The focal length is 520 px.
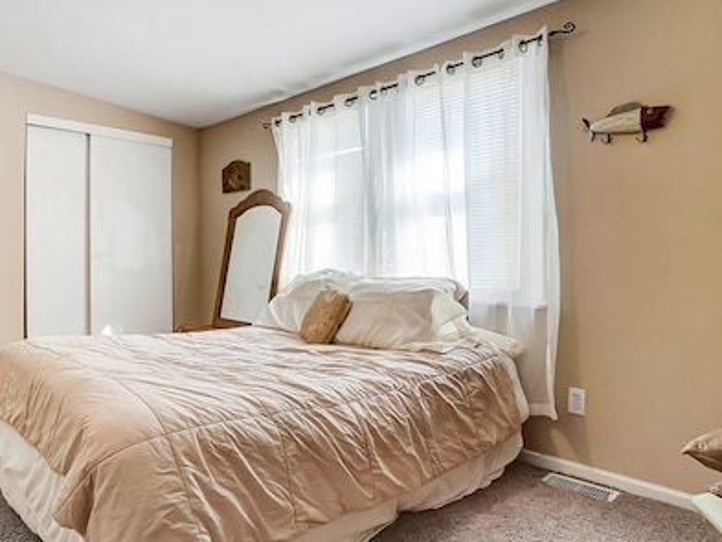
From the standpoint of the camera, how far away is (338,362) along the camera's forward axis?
2.17 meters

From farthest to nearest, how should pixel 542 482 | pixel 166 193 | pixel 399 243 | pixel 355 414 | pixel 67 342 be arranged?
pixel 166 193 > pixel 399 243 > pixel 542 482 > pixel 67 342 > pixel 355 414

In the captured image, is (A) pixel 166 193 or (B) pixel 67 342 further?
(A) pixel 166 193

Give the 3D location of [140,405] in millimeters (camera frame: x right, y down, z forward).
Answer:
(-613, 371, 1351)

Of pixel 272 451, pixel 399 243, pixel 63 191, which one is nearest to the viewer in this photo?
pixel 272 451

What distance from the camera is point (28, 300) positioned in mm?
3669

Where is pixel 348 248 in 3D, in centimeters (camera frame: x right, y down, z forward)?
(-11, -15, 351)

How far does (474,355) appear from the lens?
7.97 feet

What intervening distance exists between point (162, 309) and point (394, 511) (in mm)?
3324

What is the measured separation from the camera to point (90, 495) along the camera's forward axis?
1170 millimetres

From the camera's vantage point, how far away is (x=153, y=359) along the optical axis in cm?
204

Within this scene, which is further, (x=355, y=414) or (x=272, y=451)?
(x=355, y=414)

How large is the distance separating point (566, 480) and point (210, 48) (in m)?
3.13

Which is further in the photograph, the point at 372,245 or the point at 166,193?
the point at 166,193

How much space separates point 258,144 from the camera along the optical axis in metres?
4.28

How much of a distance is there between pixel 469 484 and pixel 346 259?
1.65 metres

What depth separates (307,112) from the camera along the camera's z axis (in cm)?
372

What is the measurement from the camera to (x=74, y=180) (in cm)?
395

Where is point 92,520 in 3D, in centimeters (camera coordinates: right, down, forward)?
(-63, 59, 113)

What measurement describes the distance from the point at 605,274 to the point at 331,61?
6.77 ft

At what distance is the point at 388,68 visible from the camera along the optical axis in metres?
3.38

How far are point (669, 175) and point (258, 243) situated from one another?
271cm

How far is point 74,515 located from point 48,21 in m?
2.94
